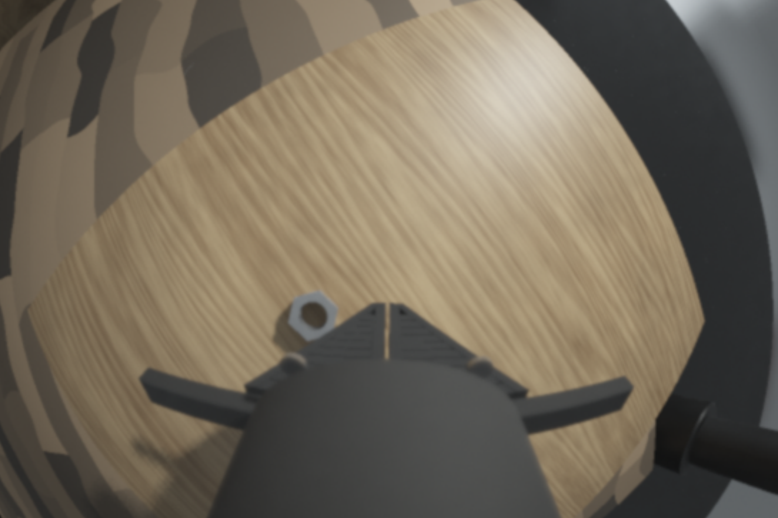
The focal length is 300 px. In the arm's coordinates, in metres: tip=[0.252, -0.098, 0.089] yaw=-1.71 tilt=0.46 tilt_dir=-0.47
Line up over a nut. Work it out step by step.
Nut: at (301, 327)
Spot straight below the gripper: (376, 307)
Error right in the image ≈ -0.033 m
Error up in the image ≈ -0.009 m
Image right, in the arm's axes = (cos(yaw), sin(yaw)) = (cos(-1.71), sin(-1.71)) = (-0.139, -0.990)
Image up, in the arm's axes = (-sin(yaw), cos(yaw)) = (0.990, -0.139)
Move = error right · image right + error up · image up = -0.033 · (-0.139, -0.990) + (-0.009) · (0.990, -0.139) = (-0.004, 0.034) m
New position = tip + move = (0.252, -0.098) + (-0.004, 0.034) = (0.248, -0.064) m
Length of the move = √((-0.004)² + 0.034²) = 0.034 m
Lined up before the move (within 0.02 m)? 0.034 ≥ 0.02, so no
